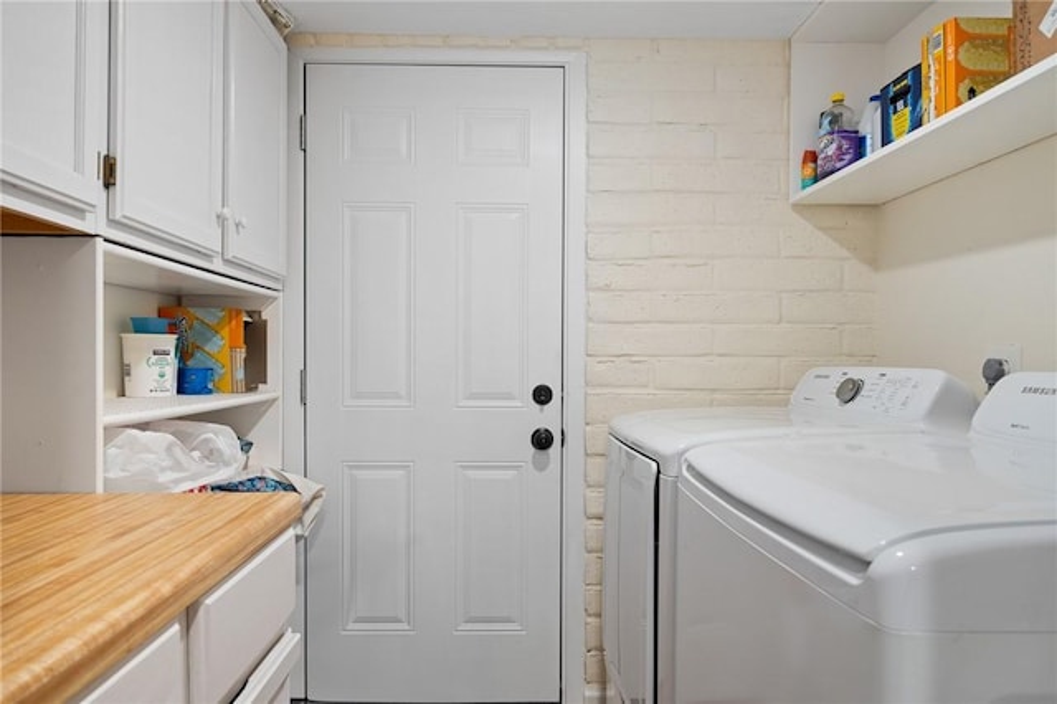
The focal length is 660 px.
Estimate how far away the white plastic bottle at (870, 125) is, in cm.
189.3
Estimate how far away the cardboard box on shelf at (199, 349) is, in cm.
186.6
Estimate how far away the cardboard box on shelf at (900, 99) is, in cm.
166.3
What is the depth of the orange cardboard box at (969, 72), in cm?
141.6
